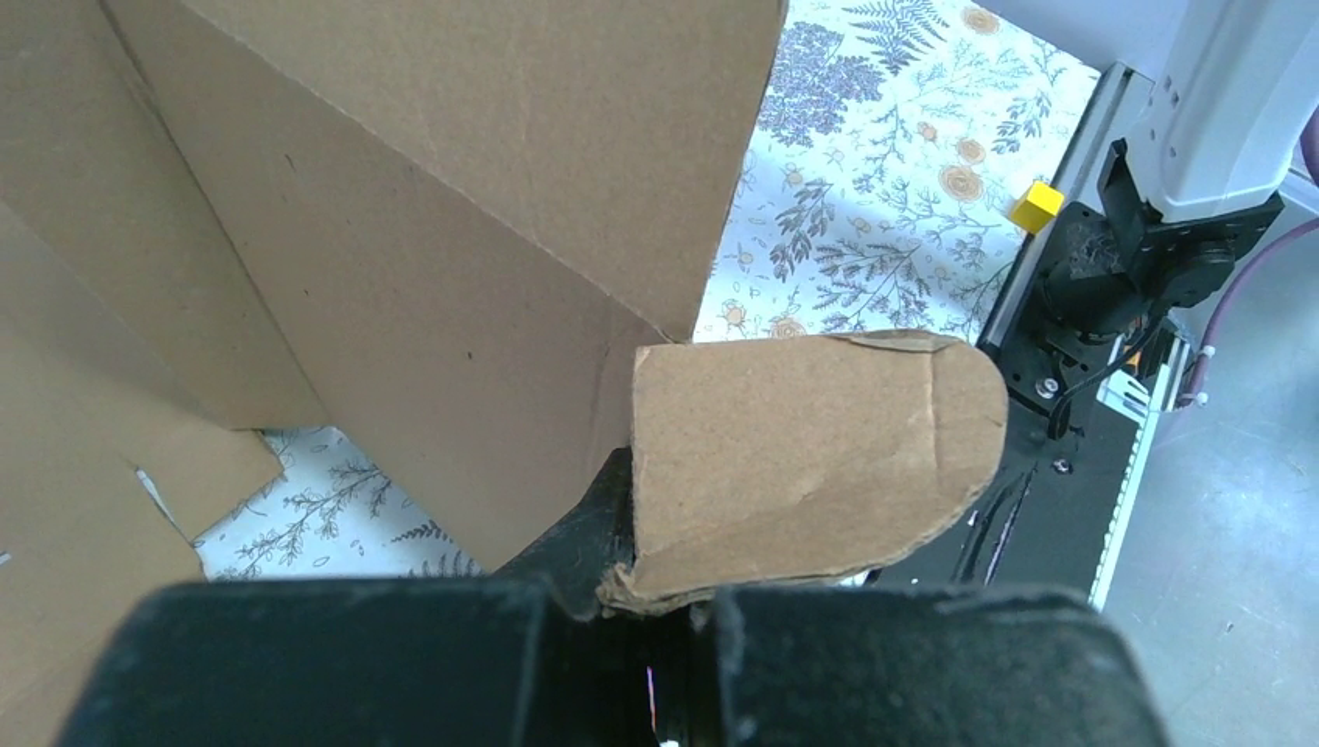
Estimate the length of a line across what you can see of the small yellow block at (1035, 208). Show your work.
Physical size ≈ 3.6 cm
Edge pixels: (1021, 226), (1053, 189)
Size in the image = sqrt((1053 - 1021)^2 + (226 - 189)^2) = 49 px
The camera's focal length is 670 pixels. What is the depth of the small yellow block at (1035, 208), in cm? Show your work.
Distance from the camera = focal length * physical size / size in the image = 670 * 3.6 / 49 = 49.2 cm
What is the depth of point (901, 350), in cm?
9.1
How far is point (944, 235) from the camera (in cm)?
50.9
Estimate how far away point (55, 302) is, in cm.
37.4
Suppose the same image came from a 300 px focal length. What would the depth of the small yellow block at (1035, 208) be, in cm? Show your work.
Distance from the camera = focal length * physical size / size in the image = 300 * 3.6 / 49 = 22.0 cm
